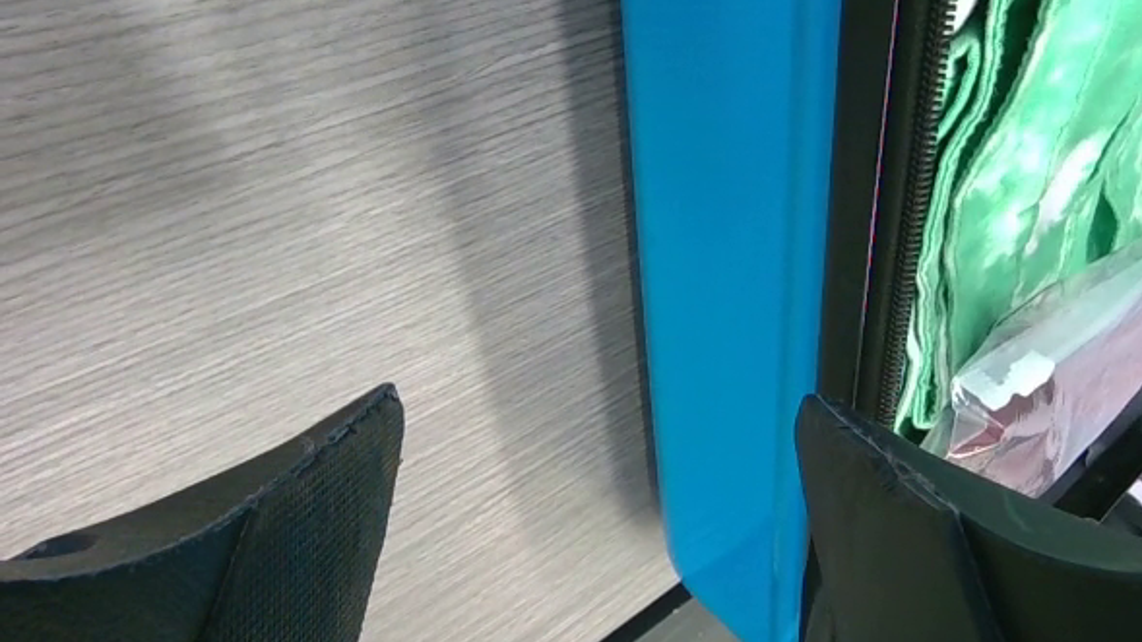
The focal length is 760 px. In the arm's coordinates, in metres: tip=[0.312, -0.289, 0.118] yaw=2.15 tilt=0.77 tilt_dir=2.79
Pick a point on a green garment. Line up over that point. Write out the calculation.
Green garment: pixel (1088, 47)
Spot straight below the gripper: (388, 250)
Gap right in the image: about 0.138 m
Gap up in the image: about 0.059 m
Image right, in the arm's axes = (cos(yaw), sin(yaw)) = (cos(2.15), sin(2.15)) = (-0.547, 0.837)
Image up, in the arm's axes = (-sin(yaw), cos(yaw)) = (-0.837, -0.547)
Move = gap right * image right + gap up * image up = 0.138 * (-0.547, 0.837) + 0.059 * (-0.837, -0.547) = (-0.125, 0.083) m
Target = tip + move = (0.312, -0.289) + (-0.125, 0.083) = (0.187, -0.206) m
Distance to move = sqrt((-0.125)^2 + 0.083^2) = 0.150 m
Already lined up (within 0.02 m)? 0.150 >= 0.02, so no
